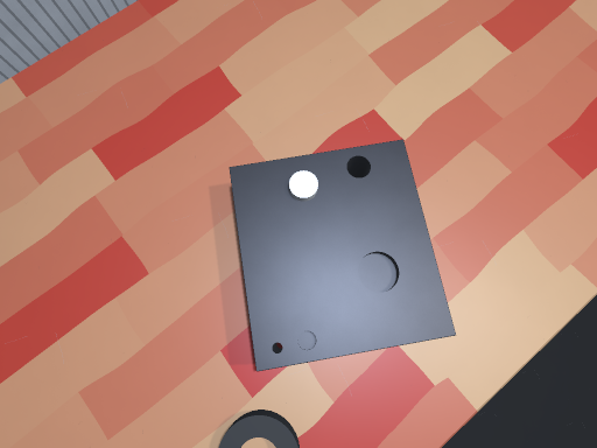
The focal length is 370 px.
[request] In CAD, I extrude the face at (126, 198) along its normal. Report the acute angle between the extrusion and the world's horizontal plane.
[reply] ~90°
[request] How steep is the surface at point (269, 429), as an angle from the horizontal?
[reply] ~0°
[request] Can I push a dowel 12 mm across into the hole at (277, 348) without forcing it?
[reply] no
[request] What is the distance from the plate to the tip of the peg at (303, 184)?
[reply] ~8 mm
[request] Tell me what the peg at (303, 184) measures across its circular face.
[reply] ~22 mm
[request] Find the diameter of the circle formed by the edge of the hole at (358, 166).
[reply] ~19 mm
